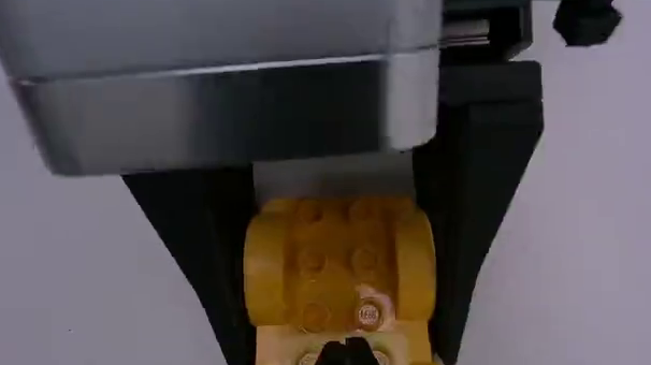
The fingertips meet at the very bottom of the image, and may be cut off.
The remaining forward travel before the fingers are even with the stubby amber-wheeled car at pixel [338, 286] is 23 millimeters.
